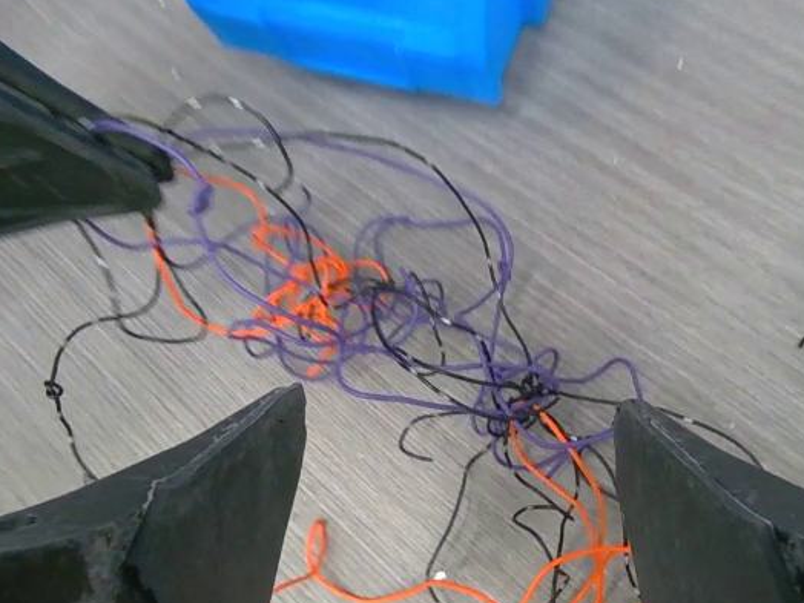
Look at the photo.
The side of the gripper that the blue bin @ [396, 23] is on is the left.
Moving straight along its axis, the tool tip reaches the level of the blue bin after 20 cm.
